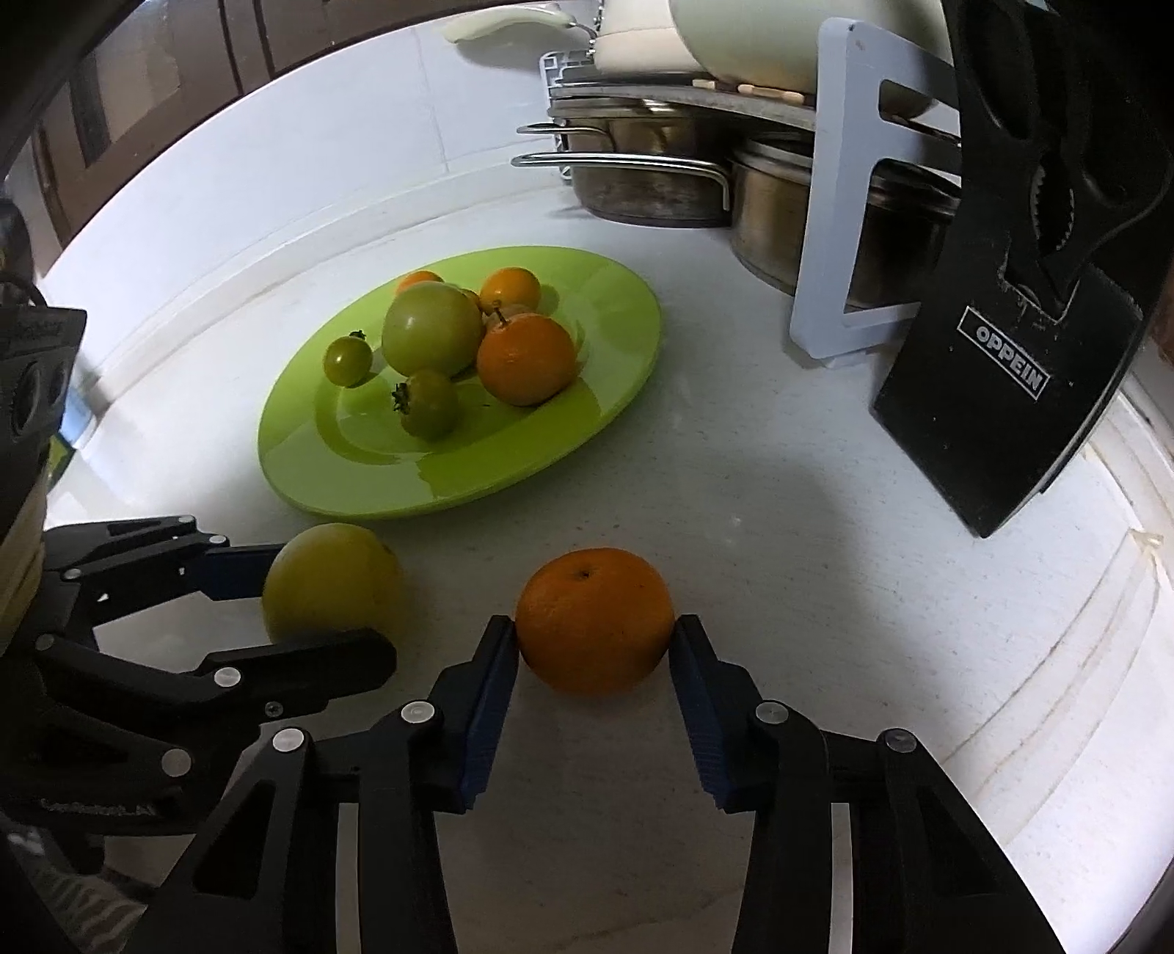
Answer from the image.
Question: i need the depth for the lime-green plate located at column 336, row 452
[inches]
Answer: approx. 7.2 in

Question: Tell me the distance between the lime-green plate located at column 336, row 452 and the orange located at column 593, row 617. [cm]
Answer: approx. 15.2 cm

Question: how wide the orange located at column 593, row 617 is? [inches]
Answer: approx. 1.6 in

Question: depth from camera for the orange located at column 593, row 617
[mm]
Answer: approx. 103 mm

